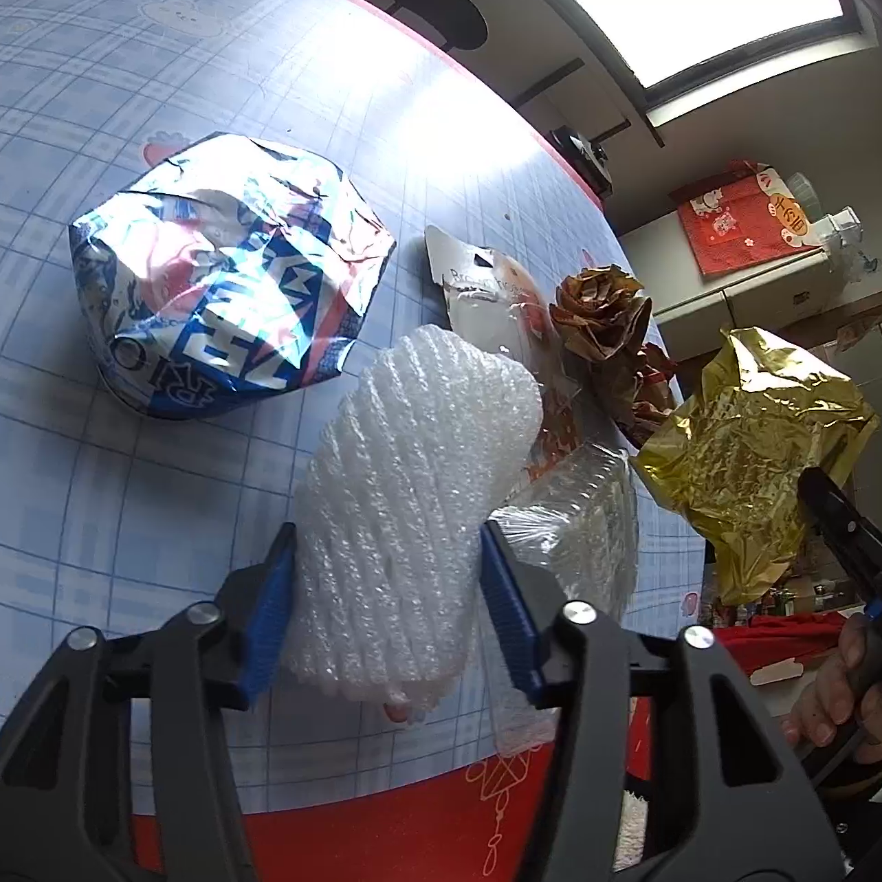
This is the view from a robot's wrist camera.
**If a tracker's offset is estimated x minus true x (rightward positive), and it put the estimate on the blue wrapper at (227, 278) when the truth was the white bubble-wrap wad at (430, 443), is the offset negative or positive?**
negative

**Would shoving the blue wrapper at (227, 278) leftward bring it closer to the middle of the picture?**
no

